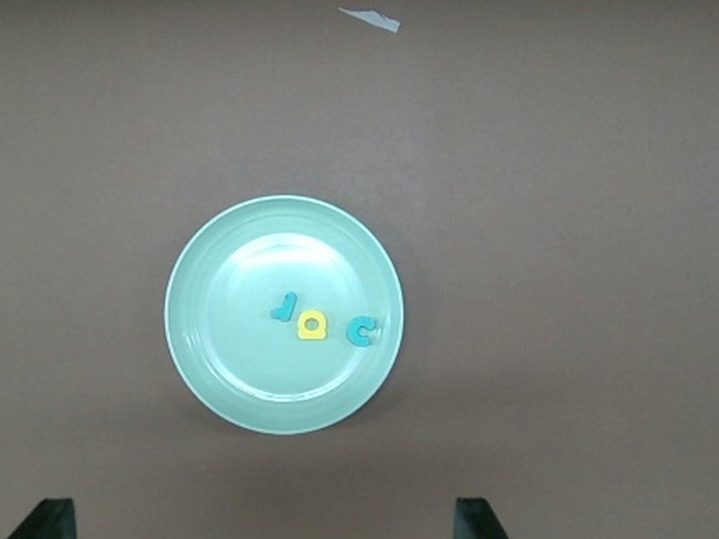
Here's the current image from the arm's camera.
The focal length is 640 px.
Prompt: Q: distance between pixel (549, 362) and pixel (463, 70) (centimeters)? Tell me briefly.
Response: It comes to 26.2 cm.

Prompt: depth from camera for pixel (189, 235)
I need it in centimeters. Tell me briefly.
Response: I'd estimate 54.7 cm.

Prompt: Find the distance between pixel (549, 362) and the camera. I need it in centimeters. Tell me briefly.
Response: 56.1 cm.

